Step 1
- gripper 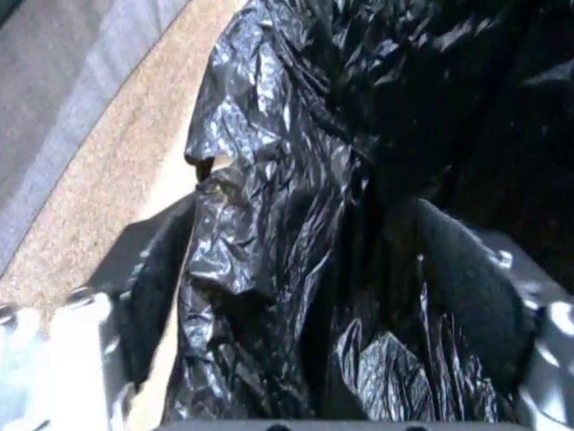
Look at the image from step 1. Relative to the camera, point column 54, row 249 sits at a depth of 0.362 m.
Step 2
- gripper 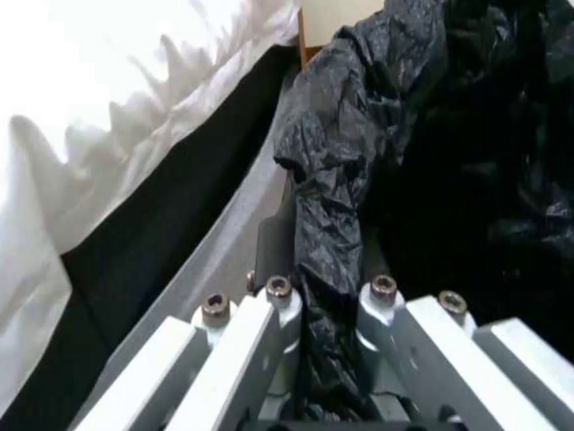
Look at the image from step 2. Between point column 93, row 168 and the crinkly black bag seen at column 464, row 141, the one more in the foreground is the crinkly black bag seen at column 464, row 141.
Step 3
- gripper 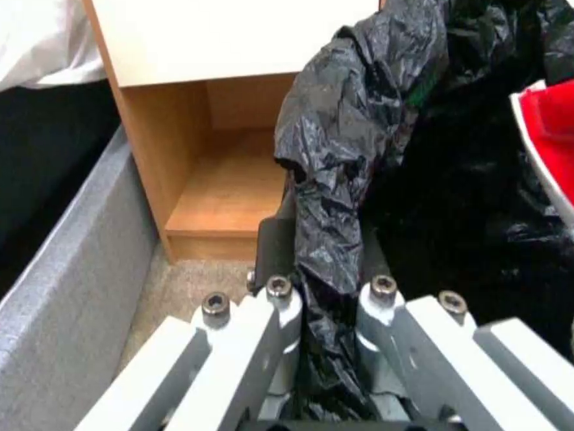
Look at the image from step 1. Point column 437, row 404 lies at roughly 0.281 m from the camera.
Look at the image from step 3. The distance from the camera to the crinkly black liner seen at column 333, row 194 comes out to 0.107 m.
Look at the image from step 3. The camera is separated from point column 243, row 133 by 0.777 m.
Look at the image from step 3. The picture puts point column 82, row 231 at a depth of 0.422 m.
